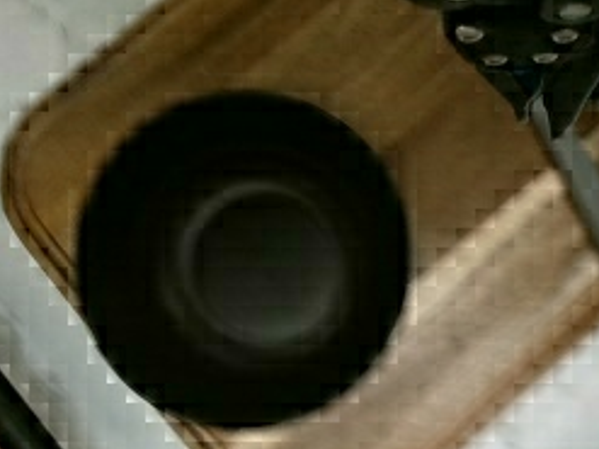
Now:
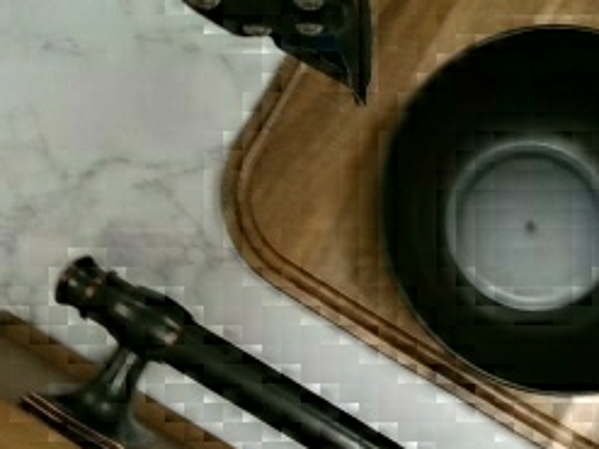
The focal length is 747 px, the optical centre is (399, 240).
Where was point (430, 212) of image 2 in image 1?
[172, 222]
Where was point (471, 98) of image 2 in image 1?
[234, 136]
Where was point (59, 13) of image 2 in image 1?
out of view
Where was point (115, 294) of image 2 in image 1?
out of view
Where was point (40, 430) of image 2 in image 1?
out of view
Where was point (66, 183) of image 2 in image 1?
out of view
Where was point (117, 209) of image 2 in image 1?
out of view
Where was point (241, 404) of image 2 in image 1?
out of view
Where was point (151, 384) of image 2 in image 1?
out of view
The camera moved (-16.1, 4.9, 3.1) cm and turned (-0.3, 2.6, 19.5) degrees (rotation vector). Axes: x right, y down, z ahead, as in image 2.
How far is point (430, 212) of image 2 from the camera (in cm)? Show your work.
Same point in image 1: (172, 222)
Lens distortion: small
Without the rotation = (172, 222) rotated by (0.3, -2.6, -19.5) degrees = (142, 302)
Parallax in x = 142 - 430 = -288 px
Pixels from centre = 142 - 399 = -257 px
Depth = (focal length × move right - pixels from centre × move ahead) / parallax = (747 × (-16.1) - (-257) × 3.1) / (-288) = (-12026.7 - (-796.7)) / (-288) = -11230 / (-288) = 39.0 cm
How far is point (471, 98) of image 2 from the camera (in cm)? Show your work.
Same point in image 1: (234, 136)
Lens distortion: small
Without the rotation = (234, 136) rotated by (0.3, -2.6, -19.5) degrees = (172, 198)
Parallax in x = 172 - 471 = -299 px
Pixels from centre = 172 - 399 = -227 px
Depth = (focal length × move right - pixels from centre × move ahead) / parallax = (747 × (-16.1) - (-227) × 3.1) / (-299) = (-12026.7 - (-703.7)) / (-299) = -11323 / (-299) = 37.9 cm
